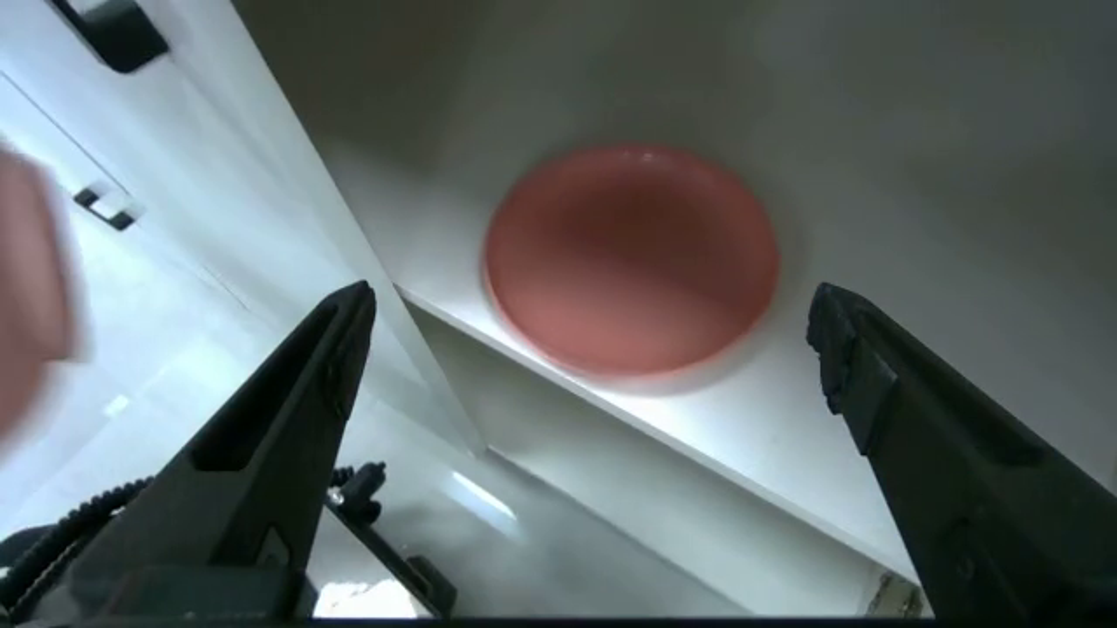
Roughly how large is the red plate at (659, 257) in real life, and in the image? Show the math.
Physical size ≈ 16.8 cm
Edges: (482, 275), (777, 246)
Size in pixels = √((777 - 482)² + (275 - 246)²) = 296 px
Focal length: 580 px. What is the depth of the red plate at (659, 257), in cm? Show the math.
Distance from the camera = focal length × physical size / size in pixels = 580 × 16.8 / 296 = 32.9 cm
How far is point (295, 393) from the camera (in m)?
0.088
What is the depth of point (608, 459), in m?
0.563
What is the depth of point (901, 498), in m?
0.095
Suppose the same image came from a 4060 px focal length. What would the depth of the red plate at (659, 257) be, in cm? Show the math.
Distance from the camera = focal length × physical size / size in pixels = 4060 × 16.8 / 296 = 230.4 cm
